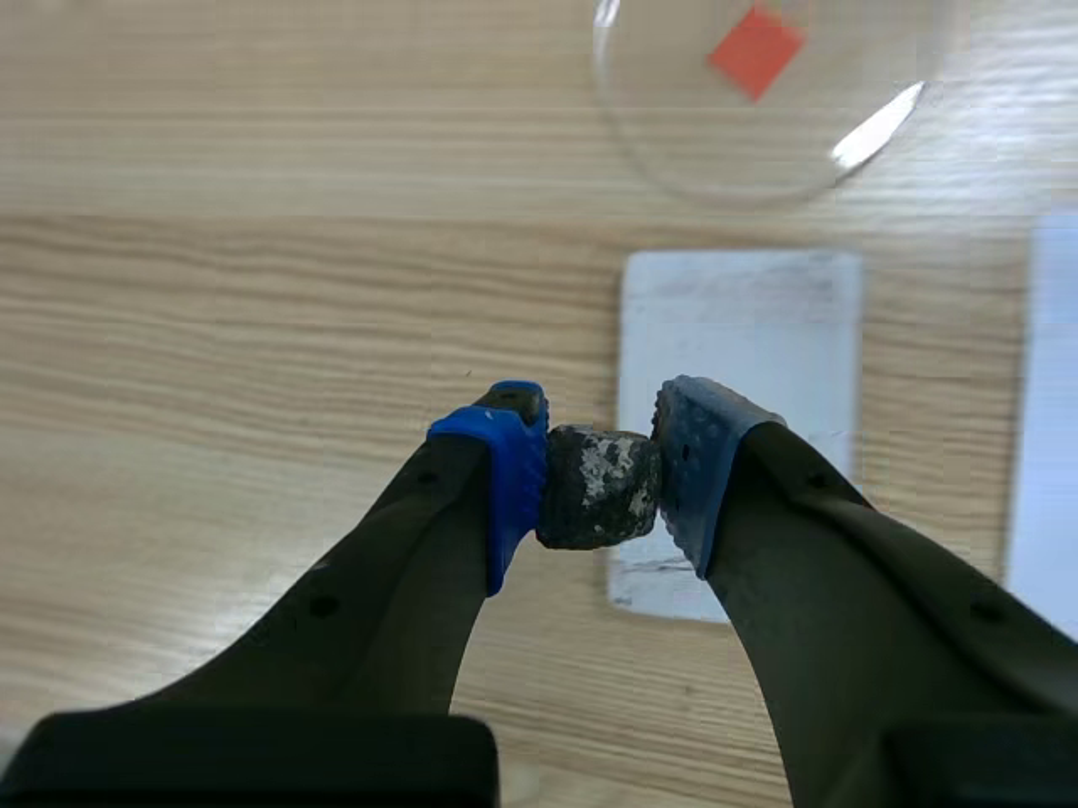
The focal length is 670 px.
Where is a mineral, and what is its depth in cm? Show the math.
Position in the image: (595, 489)
Edge pixels: (592, 549), (607, 430)
Size in pixels = √((607 - 592)² + (549 - 430)²) = 120 px
Real size ≈ 2.4 cm
Depth = focal length × real size / size in pixels = 670 × 2.4 / 120 = 13.4 cm
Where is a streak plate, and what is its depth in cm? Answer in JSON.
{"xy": [740, 320], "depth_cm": 17.2}
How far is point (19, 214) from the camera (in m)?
0.249
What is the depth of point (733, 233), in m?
0.185
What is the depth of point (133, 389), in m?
0.235
